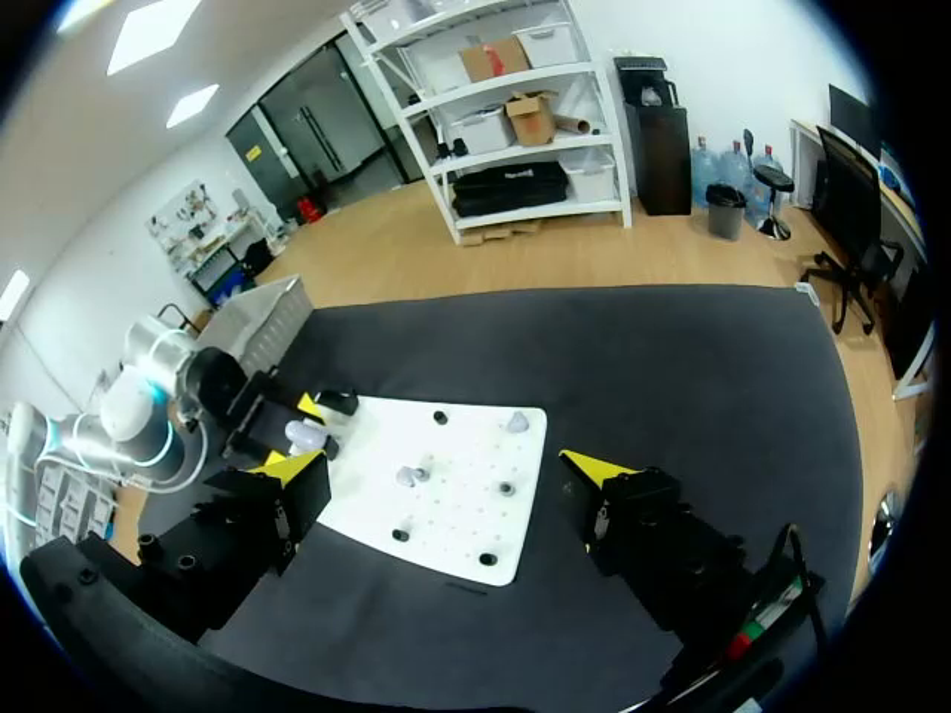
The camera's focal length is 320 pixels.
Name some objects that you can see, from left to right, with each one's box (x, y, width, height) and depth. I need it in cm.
white plastic basket: [198, 276, 116, 100], 46.6 cm
black bag: [241, 239, 32, 39], 355.1 cm
white perforated board: [318, 397, 229, 190], 25.7 cm
white metal shelf: [431, 131, 181, 43], 132.0 cm
white plastic bin: [452, 104, 64, 50], 138.6 cm
black bag: [453, 162, 115, 55], 178.9 cm
white metal shelf: [455, 196, 168, 34], 164.8 cm
cardboard box: [505, 92, 51, 55], 124.5 cm
white plastic bin: [559, 150, 58, 54], 143.9 cm

